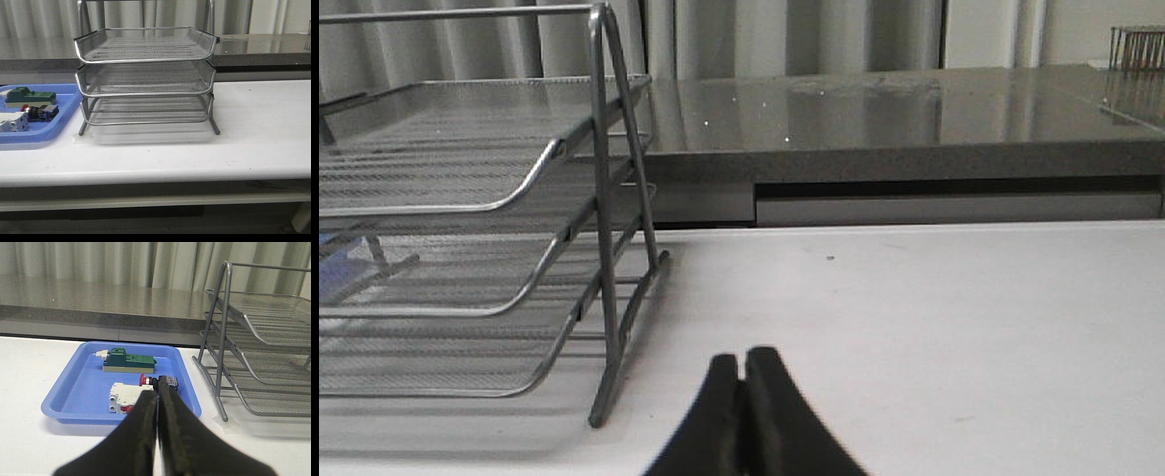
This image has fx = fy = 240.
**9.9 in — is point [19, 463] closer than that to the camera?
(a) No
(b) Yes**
(a)

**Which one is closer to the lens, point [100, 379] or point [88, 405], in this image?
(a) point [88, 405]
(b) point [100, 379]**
(a)

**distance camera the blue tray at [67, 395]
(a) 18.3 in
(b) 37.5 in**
(a)

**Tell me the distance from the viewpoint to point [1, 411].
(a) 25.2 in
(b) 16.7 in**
(b)

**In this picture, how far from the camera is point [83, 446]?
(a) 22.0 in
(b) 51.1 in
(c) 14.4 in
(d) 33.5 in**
(c)

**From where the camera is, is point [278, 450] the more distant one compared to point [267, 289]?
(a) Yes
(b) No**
(b)

